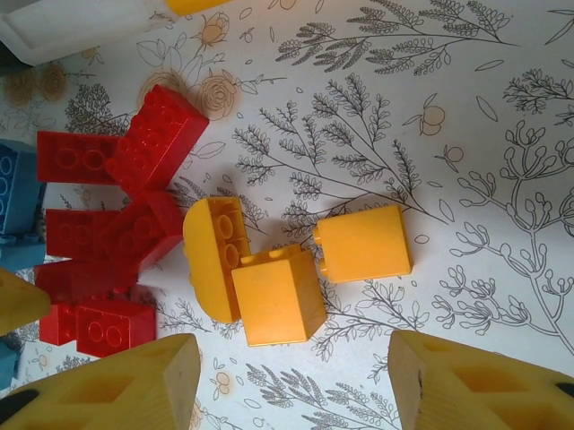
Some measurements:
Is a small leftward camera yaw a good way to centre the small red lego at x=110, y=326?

Yes.

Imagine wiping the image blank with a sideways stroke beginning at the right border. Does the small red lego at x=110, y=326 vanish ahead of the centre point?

No.

